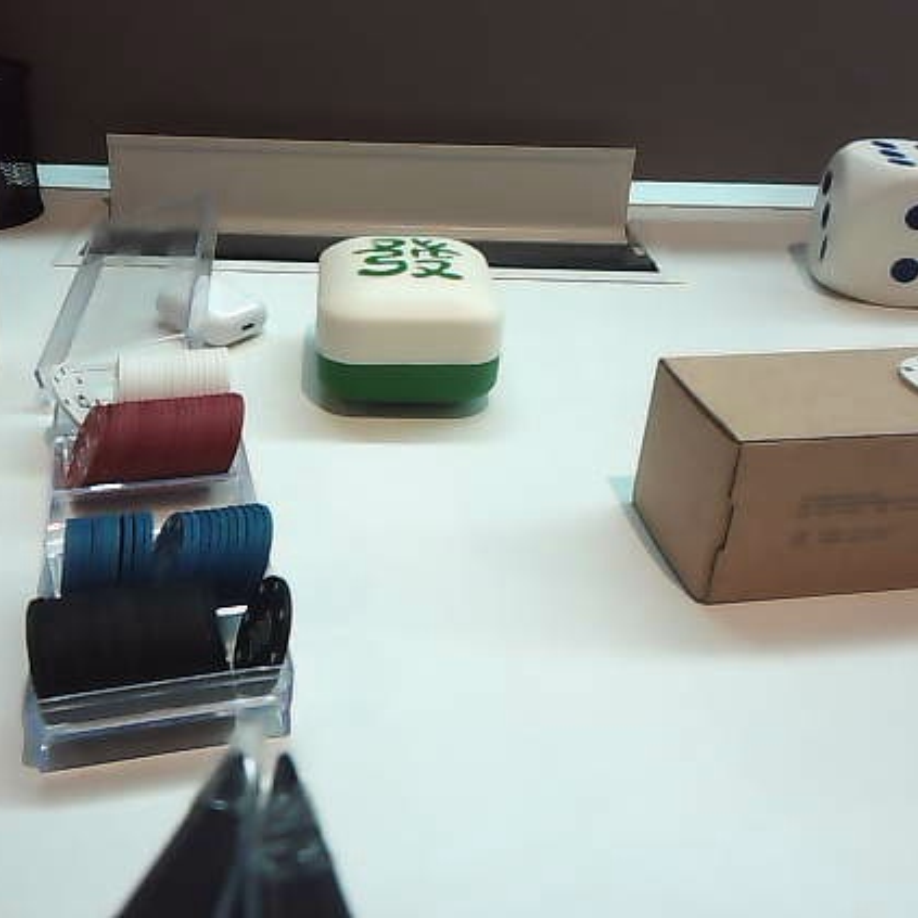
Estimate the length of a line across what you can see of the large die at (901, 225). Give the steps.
True size ≈ 10.0 cm
Opposite edges: (891, 305), (912, 142)
Size in the image = sqrt((912 - 891)^2 + (305 - 142)^2) = 164 px
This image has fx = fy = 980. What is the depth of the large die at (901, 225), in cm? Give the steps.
Distance from the camera = focal length * true size / size in the image = 980 * 10.0 / 164 = 59.8 cm
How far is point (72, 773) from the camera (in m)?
0.285
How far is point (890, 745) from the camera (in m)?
0.299
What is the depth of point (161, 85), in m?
0.707
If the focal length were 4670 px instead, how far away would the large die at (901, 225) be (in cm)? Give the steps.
Distance from the camera = focal length * true size / size in the image = 4670 * 10.0 / 164 = 284.8 cm
